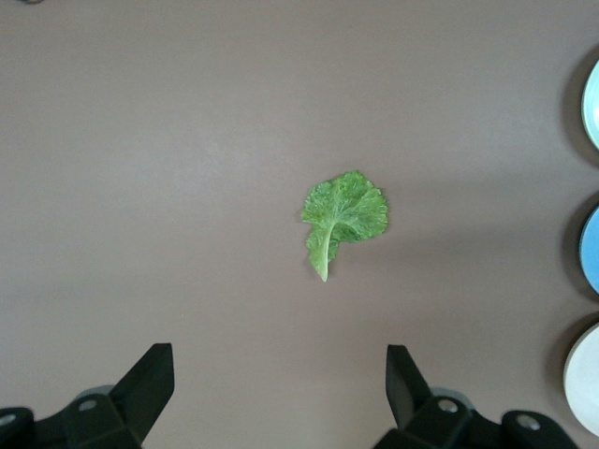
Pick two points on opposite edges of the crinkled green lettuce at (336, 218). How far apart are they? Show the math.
Physical size ≈ 13.9 cm
Edges: (306, 244), (374, 187)
Apparent size = √((374 - 306)² + (244 - 187)²) = 89 px
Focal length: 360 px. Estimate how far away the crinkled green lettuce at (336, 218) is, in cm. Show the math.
Depth = focal length · physical size / apparent size = 360 · 13.9 / 89 = 56.2 cm
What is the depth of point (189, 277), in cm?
60.8
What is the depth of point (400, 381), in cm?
12.7
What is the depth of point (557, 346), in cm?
58.9
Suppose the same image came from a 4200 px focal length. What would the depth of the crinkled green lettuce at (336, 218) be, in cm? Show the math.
Depth = focal length · physical size / apparent size = 4200 · 13.9 / 89 = 656.0 cm
